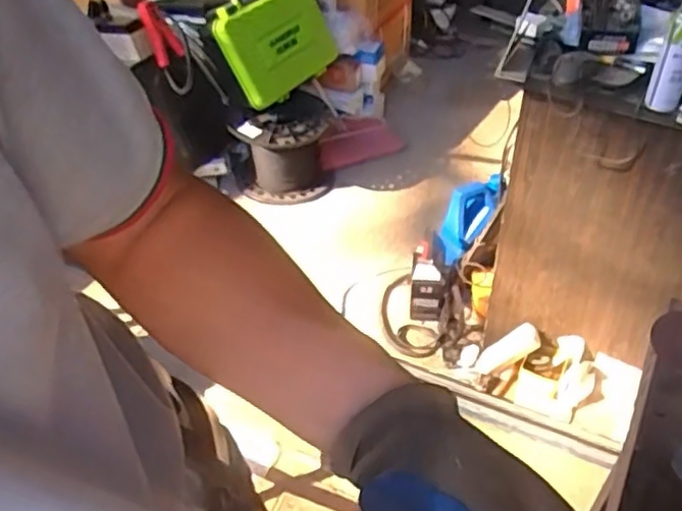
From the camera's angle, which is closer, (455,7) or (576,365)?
(576,365)

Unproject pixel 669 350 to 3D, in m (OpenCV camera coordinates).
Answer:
(0.345, 0.100, 0.627)

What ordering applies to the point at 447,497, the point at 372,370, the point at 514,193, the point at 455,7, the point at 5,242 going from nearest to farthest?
1. the point at 447,497
2. the point at 5,242
3. the point at 372,370
4. the point at 514,193
5. the point at 455,7

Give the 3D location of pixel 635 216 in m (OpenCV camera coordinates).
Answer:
(0.534, -0.072, 1.098)

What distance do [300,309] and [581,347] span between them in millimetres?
1148

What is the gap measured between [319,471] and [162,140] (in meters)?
1.13

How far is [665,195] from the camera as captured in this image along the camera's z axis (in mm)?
1044

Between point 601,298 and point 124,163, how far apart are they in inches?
43.49

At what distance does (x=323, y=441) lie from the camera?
0.32 m

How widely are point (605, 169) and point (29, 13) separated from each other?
967mm

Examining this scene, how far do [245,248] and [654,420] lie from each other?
1.416 ft

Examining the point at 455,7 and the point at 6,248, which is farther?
the point at 455,7

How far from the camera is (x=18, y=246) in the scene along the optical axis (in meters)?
0.28

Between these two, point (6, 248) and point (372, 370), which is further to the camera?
point (372, 370)

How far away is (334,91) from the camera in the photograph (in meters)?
2.12

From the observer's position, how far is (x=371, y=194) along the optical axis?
1.99 metres

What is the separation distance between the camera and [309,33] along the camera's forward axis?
200.1 centimetres

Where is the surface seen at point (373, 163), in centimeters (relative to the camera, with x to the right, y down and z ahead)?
(11.4, -29.5, 209.5)

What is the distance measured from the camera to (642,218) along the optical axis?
1093 mm

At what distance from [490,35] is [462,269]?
1.37m

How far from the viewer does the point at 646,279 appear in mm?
1151

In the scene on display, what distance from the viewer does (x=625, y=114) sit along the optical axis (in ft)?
3.17

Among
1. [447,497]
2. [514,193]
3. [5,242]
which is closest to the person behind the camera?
[447,497]
